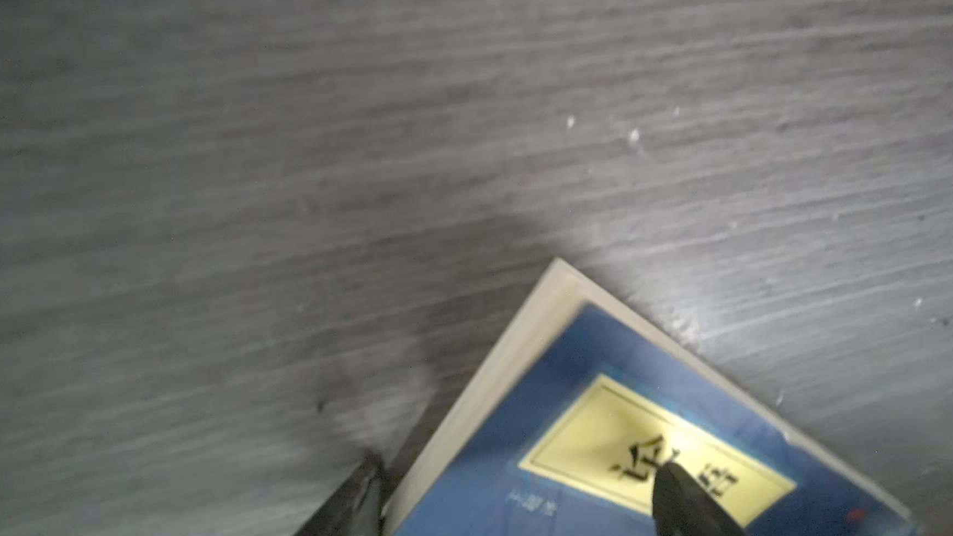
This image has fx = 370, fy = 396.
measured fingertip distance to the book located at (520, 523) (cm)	1
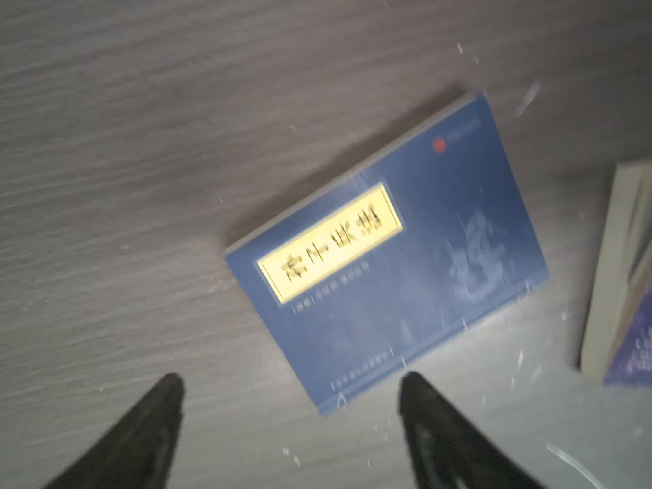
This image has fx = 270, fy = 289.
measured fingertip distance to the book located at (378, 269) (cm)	11
